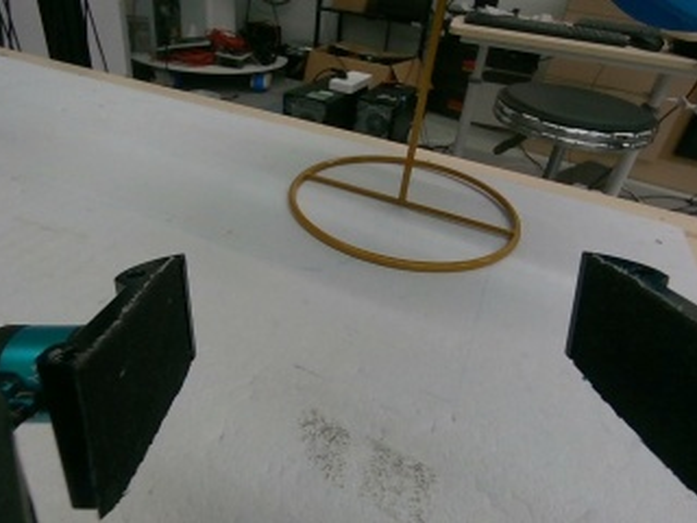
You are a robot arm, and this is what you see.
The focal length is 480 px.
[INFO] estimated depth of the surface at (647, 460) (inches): 7.1
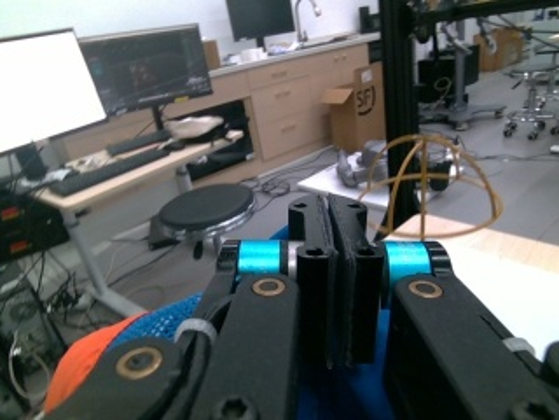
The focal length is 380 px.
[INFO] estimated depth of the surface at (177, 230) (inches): 43.9
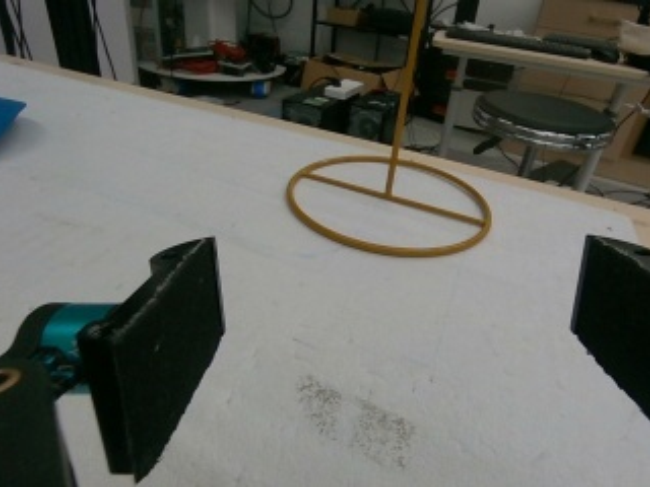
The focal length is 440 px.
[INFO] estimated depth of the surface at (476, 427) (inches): 7.0
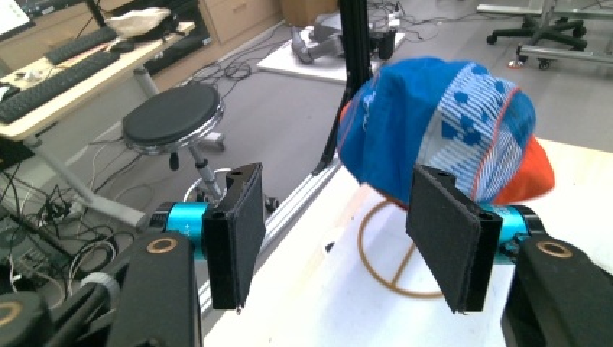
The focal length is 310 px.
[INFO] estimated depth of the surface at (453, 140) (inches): 9.2
